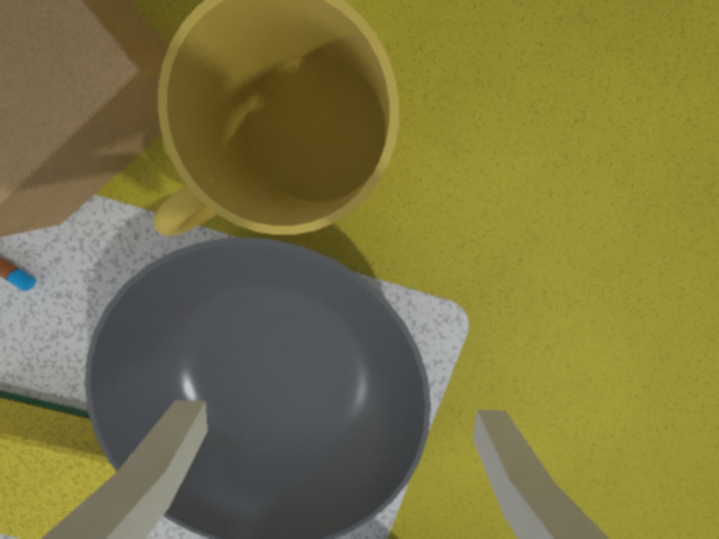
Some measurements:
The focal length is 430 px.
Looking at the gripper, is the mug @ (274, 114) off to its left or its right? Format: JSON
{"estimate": "left"}
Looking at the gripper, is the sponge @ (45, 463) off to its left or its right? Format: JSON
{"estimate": "left"}
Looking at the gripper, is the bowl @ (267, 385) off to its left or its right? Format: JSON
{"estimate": "left"}
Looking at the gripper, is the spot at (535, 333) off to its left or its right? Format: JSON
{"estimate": "right"}
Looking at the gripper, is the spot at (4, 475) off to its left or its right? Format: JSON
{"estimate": "left"}
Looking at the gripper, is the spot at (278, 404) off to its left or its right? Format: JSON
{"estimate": "left"}
